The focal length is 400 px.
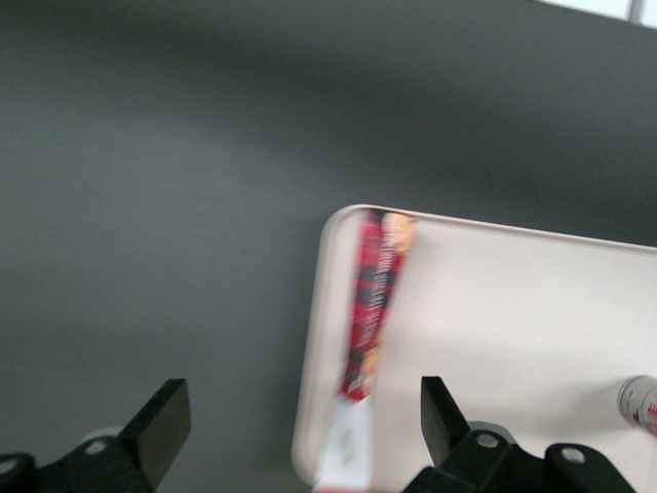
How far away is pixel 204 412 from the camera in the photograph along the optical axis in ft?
1.196

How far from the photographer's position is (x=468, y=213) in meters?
0.381

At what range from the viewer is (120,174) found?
0.365 m

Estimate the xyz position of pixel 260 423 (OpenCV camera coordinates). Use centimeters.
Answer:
(-6.6, 15.9, 36.7)

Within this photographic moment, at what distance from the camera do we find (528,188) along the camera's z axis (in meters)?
0.384

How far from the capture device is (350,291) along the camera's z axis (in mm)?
374

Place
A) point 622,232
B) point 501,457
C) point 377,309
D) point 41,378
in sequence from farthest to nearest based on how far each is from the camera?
point 622,232, point 41,378, point 377,309, point 501,457

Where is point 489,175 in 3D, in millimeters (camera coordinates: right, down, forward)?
(152, -74, 382)

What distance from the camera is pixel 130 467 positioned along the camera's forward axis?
0.294 feet

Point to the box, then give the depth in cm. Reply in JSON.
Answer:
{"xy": [375, 298], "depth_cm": 32.7}

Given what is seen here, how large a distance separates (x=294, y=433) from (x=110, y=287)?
217 millimetres

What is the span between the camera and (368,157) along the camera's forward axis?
0.378 meters

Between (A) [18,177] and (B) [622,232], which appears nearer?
(A) [18,177]

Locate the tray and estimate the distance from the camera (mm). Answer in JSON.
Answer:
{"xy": [513, 340], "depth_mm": 382}

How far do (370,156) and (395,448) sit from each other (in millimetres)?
277

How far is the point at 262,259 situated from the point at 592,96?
35.8 centimetres

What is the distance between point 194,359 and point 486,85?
380 millimetres

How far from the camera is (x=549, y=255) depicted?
38.4 cm

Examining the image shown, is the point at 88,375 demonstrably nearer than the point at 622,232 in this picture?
Yes
